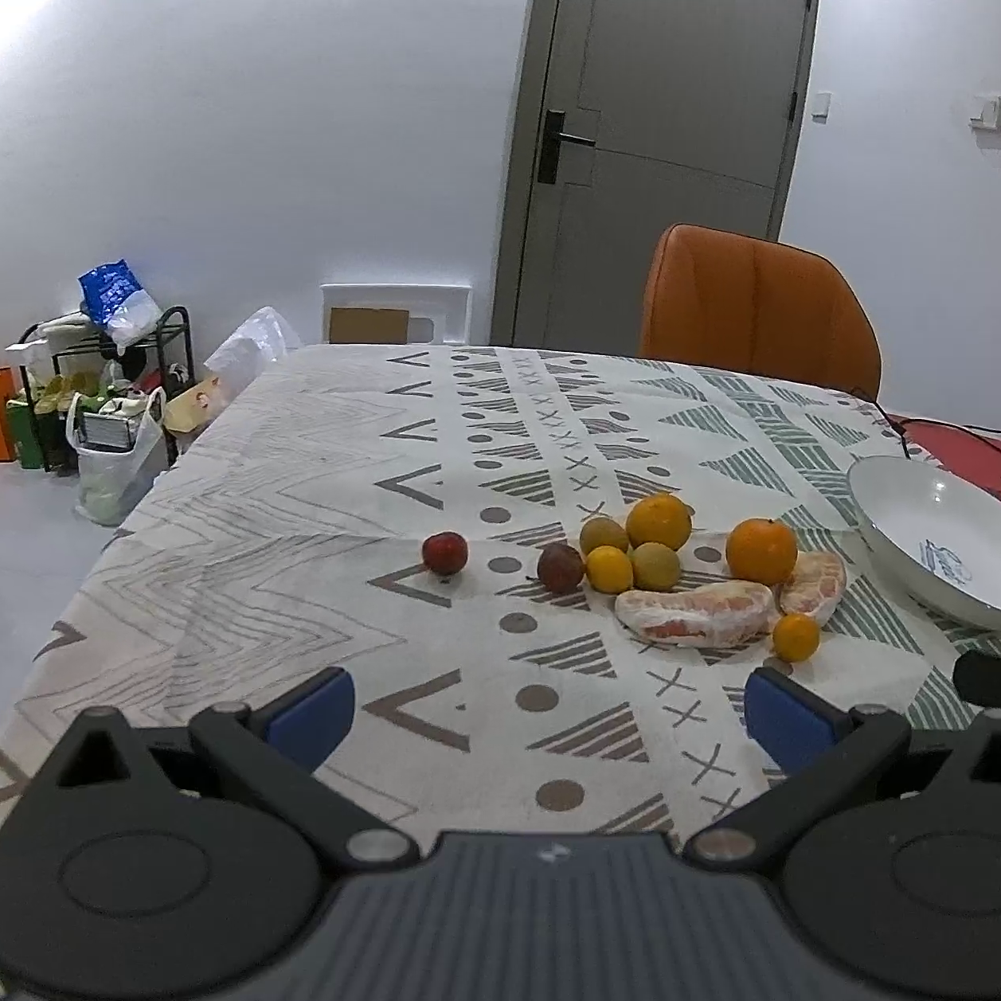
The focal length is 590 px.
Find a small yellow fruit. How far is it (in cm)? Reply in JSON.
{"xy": [608, 569], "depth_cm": 30.8}
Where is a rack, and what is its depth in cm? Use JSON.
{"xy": [166, 332], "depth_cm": 148.3}
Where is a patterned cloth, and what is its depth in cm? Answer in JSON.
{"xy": [268, 562], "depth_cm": 29.3}
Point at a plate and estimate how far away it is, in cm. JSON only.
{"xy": [945, 537], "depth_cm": 41.0}
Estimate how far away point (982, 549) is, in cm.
39.7
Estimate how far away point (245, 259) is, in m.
1.506
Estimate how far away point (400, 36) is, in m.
1.201
